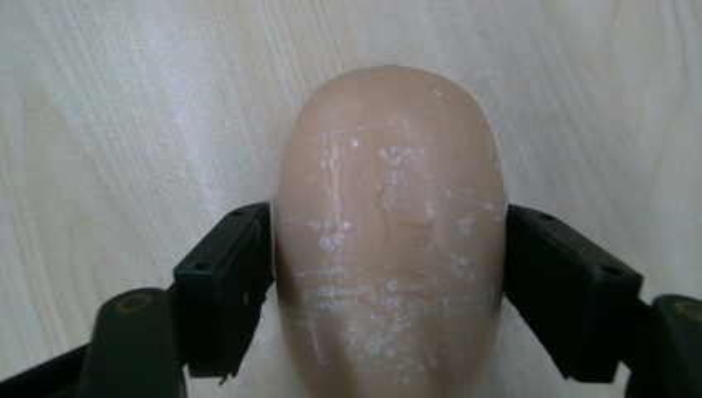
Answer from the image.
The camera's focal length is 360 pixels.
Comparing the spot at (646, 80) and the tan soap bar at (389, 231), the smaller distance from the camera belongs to the tan soap bar at (389, 231).
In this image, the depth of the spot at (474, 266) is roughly 7.4 cm.
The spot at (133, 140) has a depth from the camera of 10.6 cm.
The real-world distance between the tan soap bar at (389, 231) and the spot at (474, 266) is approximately 2.0 cm.
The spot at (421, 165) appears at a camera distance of 7.2 cm.
